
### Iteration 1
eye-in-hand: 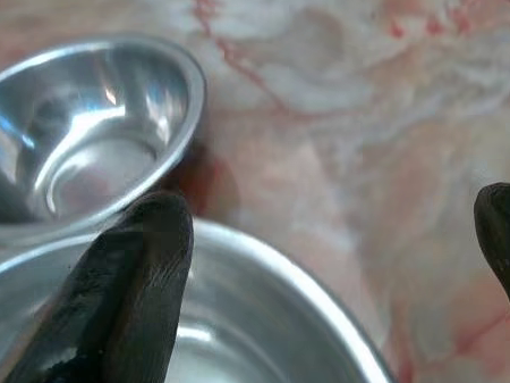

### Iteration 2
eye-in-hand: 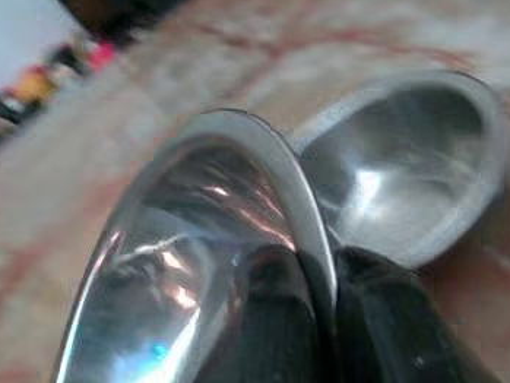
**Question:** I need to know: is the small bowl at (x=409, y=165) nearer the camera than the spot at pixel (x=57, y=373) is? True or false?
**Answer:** False

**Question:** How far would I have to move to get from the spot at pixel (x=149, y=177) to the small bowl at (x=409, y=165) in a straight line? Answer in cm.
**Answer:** 13.1 centimetres

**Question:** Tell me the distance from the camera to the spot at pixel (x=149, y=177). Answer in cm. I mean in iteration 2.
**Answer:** 18.4 centimetres

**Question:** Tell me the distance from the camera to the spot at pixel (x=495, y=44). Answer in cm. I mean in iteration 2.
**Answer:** 32.6 centimetres

